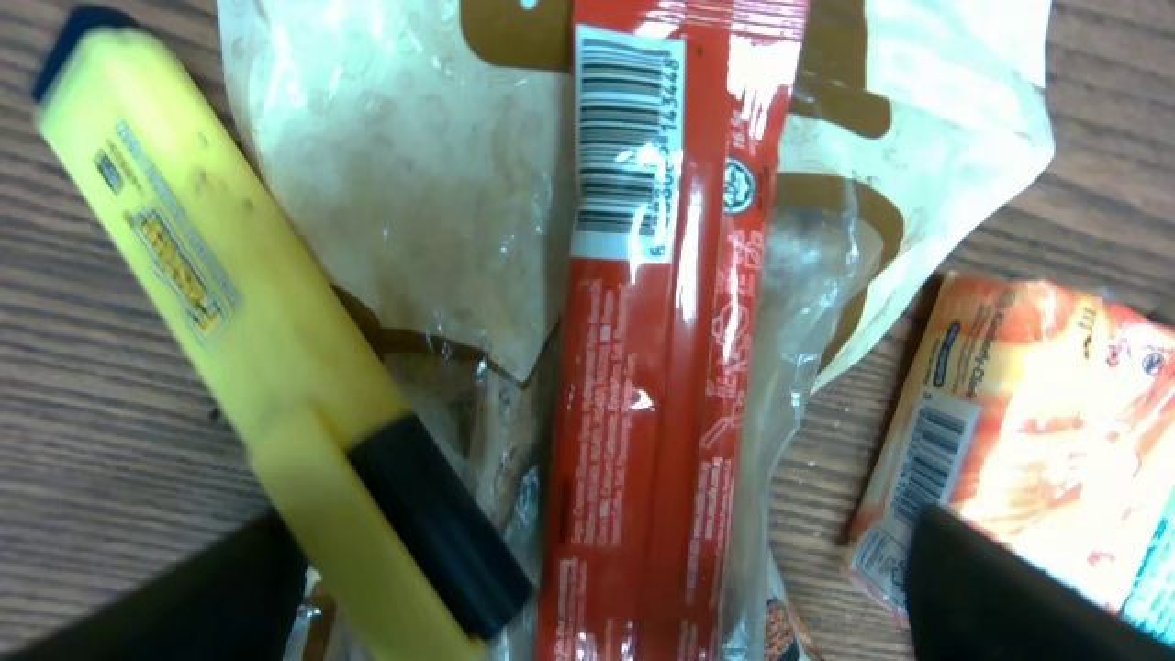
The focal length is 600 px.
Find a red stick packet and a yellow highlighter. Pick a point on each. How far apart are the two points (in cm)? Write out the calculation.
Red stick packet: at (654, 331), depth ≈ 8.5 cm
Yellow highlighter: at (241, 314), depth ≈ 8.7 cm
Difference across the image ≈ 6.0 cm
Depth difference = 8.7 - 8.5 = 0.2 cm
Distance = sqrt(difference across the image^2 + depth difference^2) = sqrt(6.0^2 + 0.2^2) = 6.0 cm
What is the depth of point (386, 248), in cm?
9.6
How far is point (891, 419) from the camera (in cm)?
14.2
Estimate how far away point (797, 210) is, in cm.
8.9
